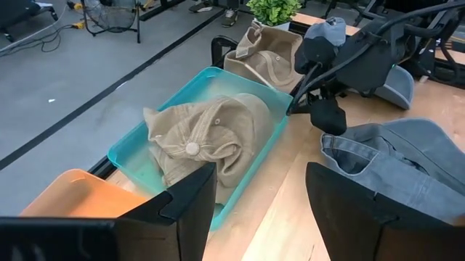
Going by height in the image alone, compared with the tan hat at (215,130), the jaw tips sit lower.
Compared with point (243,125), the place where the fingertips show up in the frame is lower.
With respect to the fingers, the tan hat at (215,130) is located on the left.
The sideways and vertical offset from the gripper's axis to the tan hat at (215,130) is 3.6 cm to the left and 4.8 cm down.
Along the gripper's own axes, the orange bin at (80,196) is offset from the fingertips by 22.4 cm to the left, 13.7 cm down and 17.6 cm forward.
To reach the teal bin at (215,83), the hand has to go left.
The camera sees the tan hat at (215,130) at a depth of 30.8 cm.
